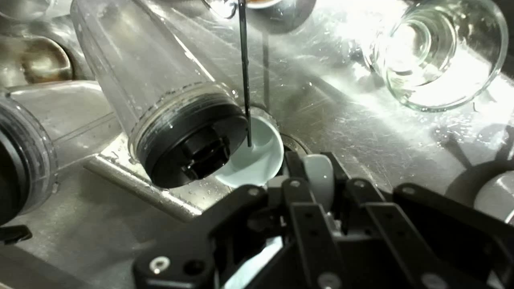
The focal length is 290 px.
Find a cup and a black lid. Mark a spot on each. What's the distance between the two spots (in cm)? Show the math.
Cup: pixel (252, 167), depth ≈ 36.3 cm
Black lid: pixel (191, 147), depth ≈ 21.6 cm
Offset across the image ≈ 4.8 cm
Depth offset = 36.3 − 21.6 = 14.7 cm
Straight-line distance = √(offset across the image² + depth offset²) = √(4.8² + 14.7²) = 15.5 cm
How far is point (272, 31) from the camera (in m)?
0.341
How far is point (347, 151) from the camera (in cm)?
38.4
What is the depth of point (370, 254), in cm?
8.9
